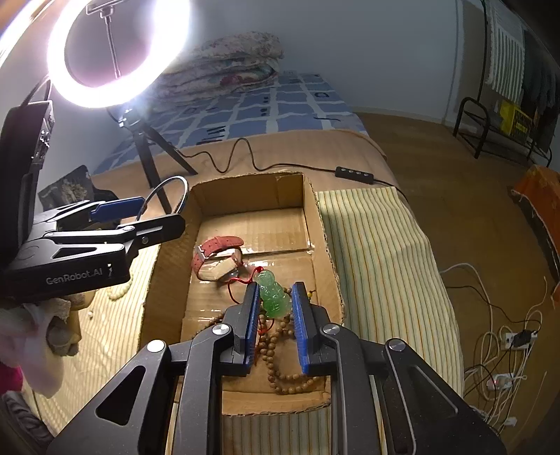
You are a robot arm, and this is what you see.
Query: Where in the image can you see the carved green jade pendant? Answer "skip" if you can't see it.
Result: (273, 294)
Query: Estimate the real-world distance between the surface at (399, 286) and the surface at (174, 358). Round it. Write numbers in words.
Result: ten inches
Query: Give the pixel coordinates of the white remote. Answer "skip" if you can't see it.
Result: skip
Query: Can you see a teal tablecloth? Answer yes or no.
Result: no
